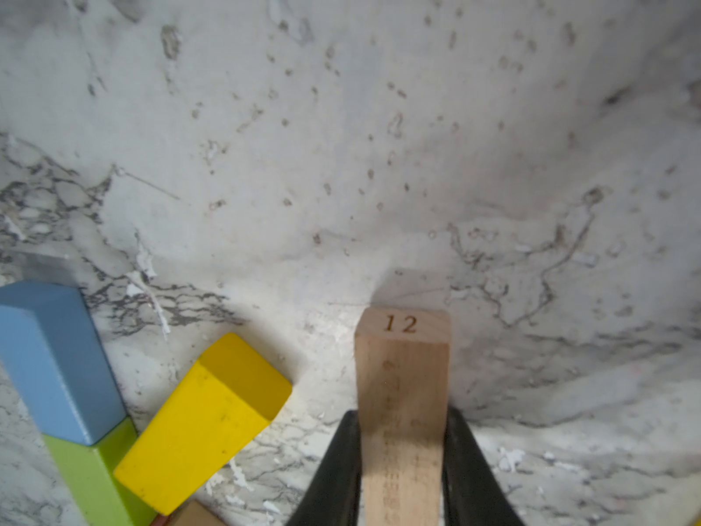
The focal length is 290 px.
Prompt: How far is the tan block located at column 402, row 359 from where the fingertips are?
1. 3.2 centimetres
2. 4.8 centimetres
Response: 1.

